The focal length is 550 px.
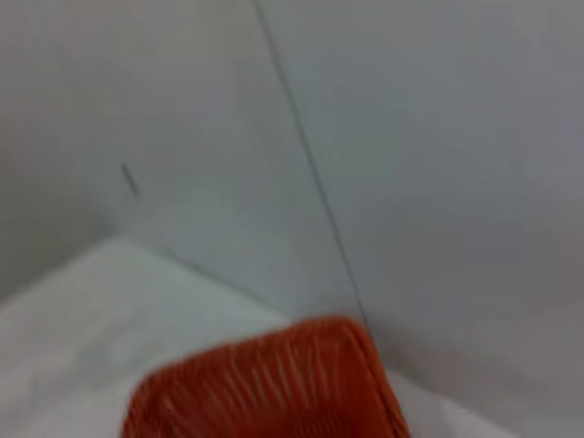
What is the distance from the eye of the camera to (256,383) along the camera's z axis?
512 mm

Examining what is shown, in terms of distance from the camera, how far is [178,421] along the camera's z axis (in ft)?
1.655
